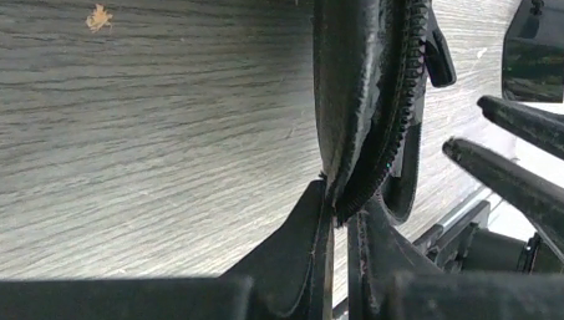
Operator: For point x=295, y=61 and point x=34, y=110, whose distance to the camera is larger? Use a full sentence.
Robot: Comparing how far point x=295, y=61 and point x=34, y=110 are from the camera, the farther is point x=295, y=61.
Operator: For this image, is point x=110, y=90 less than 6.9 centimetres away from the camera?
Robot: no
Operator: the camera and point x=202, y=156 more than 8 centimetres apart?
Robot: yes
